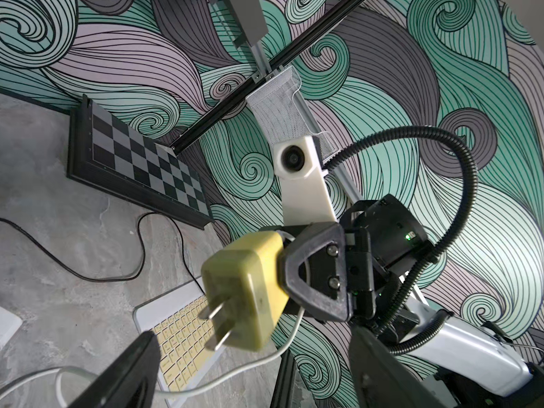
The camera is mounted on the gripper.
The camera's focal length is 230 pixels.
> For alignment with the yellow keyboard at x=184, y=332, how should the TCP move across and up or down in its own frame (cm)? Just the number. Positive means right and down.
[-12, 30]
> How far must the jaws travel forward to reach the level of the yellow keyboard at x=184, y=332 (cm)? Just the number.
22
